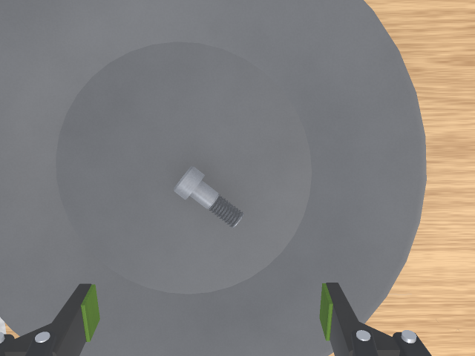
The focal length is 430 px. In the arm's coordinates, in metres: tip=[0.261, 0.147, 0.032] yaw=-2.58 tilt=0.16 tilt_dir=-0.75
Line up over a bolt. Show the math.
Bolt: at (207, 196)
Spot straight below the gripper: (218, 254)
Offset right in the picture ≈ -0.003 m
Offset up in the picture ≈ 0.034 m
Picture right, in the arm's axes = (cos(yaw), sin(yaw)) = (cos(-2.58), sin(-2.58)) = (-0.846, -0.533)
Picture up, in the arm's axes = (-sin(yaw), cos(yaw)) = (0.533, -0.846)
Move = offset right × picture right + offset up × picture up = -0.003 × (-0.846, -0.533) + 0.034 × (0.533, -0.846) = (0.021, -0.027) m
New position = tip + move = (0.261, 0.147) + (0.021, -0.027) = (0.282, 0.120) m
Length of the move = √(0.021² + (-0.027)²) = 0.034 m
Already lined up (within 0.02 m)? 0.034 ≥ 0.02, so no
